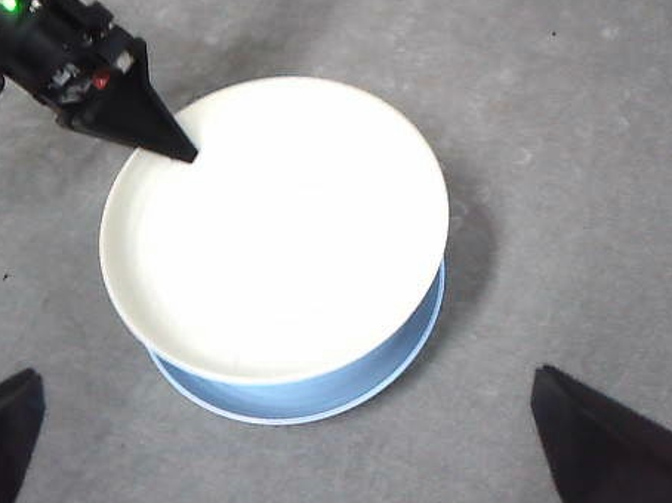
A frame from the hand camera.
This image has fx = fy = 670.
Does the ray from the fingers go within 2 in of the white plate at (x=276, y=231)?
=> no
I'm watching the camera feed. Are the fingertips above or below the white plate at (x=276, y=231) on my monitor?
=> below
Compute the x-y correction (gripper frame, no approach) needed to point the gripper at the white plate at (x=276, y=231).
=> left 7 mm / down 72 mm
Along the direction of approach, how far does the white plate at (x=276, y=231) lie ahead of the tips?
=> approx. 262 mm
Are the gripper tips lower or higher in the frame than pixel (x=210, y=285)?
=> lower
